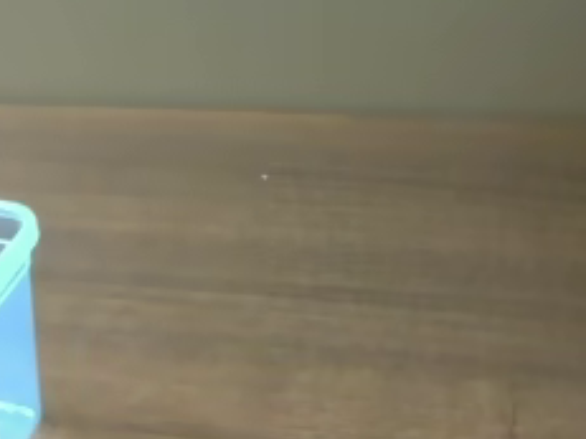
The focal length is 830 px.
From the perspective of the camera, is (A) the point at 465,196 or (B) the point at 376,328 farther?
(A) the point at 465,196

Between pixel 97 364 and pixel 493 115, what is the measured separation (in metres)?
0.375

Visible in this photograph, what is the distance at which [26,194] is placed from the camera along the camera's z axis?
527 mm

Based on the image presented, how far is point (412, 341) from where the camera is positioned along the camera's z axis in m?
0.408

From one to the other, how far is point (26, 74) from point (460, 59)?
342 millimetres

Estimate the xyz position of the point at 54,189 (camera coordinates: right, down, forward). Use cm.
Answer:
(-15.5, -2.0, 53.1)

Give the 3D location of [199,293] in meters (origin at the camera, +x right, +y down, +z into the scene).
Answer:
(-0.049, 0.038, 0.438)

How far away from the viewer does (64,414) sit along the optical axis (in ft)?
1.187

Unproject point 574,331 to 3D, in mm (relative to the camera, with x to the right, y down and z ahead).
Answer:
(137, 53, 415)

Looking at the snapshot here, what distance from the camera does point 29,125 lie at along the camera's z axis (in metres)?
0.616

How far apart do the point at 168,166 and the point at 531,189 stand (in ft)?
0.786

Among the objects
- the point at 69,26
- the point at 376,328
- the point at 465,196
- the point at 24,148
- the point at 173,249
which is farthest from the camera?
the point at 69,26

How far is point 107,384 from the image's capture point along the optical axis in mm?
379

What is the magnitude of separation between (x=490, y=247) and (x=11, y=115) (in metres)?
0.377

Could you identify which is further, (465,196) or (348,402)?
(465,196)

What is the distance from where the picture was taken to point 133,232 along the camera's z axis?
0.489 m

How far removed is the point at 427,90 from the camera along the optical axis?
629mm

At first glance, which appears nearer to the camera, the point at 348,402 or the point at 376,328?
the point at 348,402

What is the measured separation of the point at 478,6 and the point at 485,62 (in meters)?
0.044

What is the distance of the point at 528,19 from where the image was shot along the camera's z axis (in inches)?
23.42

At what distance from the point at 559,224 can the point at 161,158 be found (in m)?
0.264

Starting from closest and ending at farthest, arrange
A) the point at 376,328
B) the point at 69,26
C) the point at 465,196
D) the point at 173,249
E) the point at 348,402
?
1. the point at 348,402
2. the point at 376,328
3. the point at 173,249
4. the point at 465,196
5. the point at 69,26

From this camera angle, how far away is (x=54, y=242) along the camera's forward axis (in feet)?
1.567
